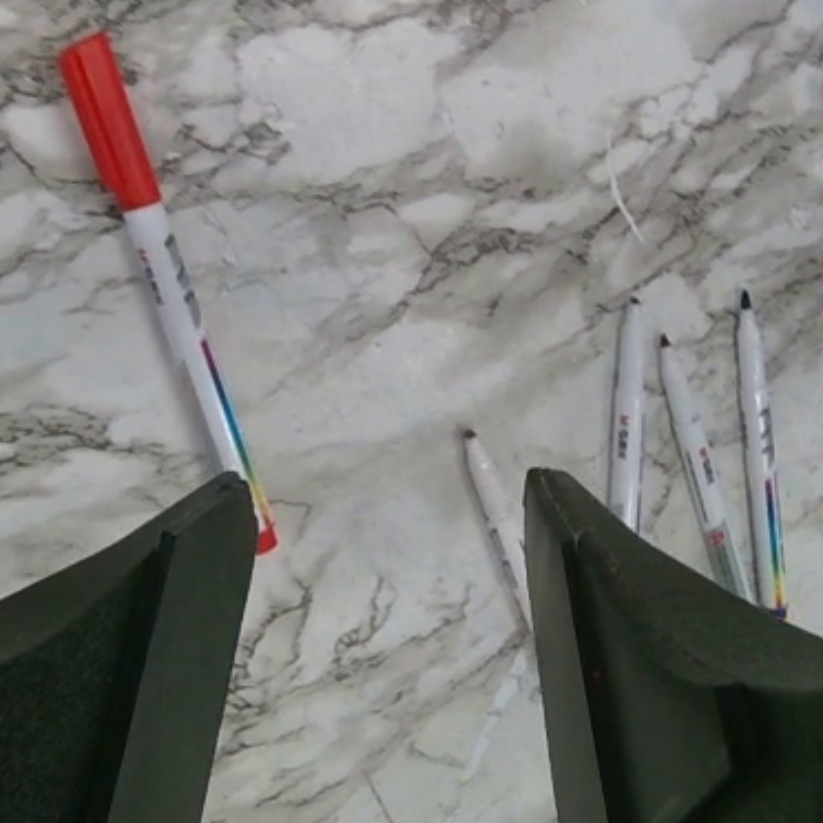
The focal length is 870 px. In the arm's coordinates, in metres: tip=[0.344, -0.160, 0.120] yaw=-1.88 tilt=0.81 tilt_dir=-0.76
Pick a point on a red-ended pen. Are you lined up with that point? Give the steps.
Red-ended pen: pixel (89, 65)
Where the gripper would land if lowered vertically: (244, 393)
Offset right in the picture ≈ -0.038 m
Offset up in the picture ≈ 0.082 m
Picture right, in the arm's axes = (cos(yaw), sin(yaw)) = (cos(-1.88), sin(-1.88)) = (-0.304, -0.953)
Picture up, in the arm's axes = (-sin(yaw), cos(yaw)) = (0.953, -0.304)
Move = offset right × picture right + offset up × picture up = -0.038 × (-0.304, -0.953) + 0.082 × (0.953, -0.304) = (0.090, 0.011) m
Goal = tip + move = (0.344, -0.160) + (0.090, 0.011) = (0.434, -0.149) m
Distance to move = √(0.090² + 0.011²) = 0.091 m
Lined up (within 0.02 m)? 0.091 ≥ 0.02, so no
